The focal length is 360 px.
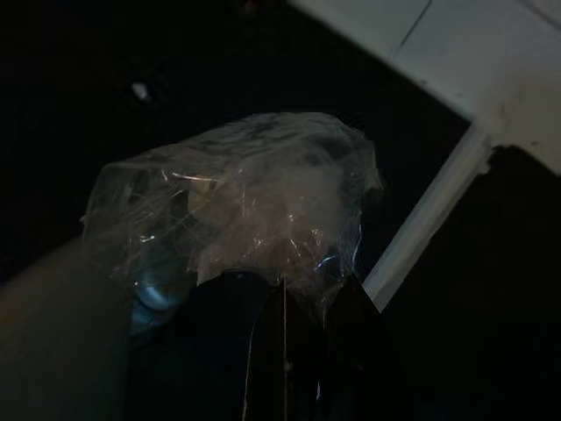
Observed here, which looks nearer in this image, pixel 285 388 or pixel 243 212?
pixel 285 388

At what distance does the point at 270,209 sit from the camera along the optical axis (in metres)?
0.095

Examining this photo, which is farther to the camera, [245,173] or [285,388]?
[245,173]

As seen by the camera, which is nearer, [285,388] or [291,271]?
[285,388]

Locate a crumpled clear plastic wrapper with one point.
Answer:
(255,202)

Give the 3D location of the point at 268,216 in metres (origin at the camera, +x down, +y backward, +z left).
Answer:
(0.002, -0.095, 0.003)

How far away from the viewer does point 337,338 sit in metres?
0.077

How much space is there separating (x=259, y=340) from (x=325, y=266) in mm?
27

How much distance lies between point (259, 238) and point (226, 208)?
0.051ft

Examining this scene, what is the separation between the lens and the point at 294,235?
0.093 metres

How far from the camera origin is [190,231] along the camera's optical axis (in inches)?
4.36

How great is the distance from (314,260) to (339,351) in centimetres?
2.3

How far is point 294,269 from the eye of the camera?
0.300ft

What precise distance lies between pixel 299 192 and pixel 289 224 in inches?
0.40

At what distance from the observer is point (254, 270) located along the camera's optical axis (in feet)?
0.312

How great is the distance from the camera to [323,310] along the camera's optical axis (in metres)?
0.083

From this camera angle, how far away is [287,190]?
0.319ft

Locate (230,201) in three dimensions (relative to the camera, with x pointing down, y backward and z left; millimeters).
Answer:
(-2, -103, 14)
